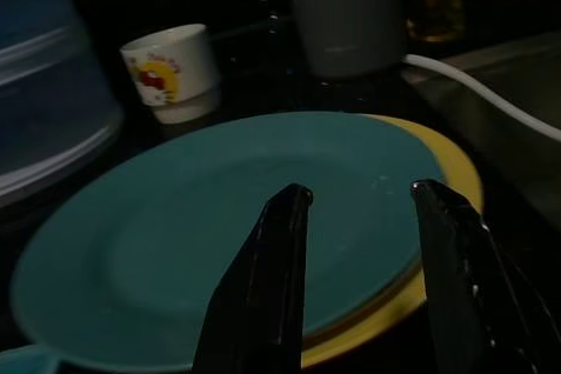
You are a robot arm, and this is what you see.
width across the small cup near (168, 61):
0.08 metres.
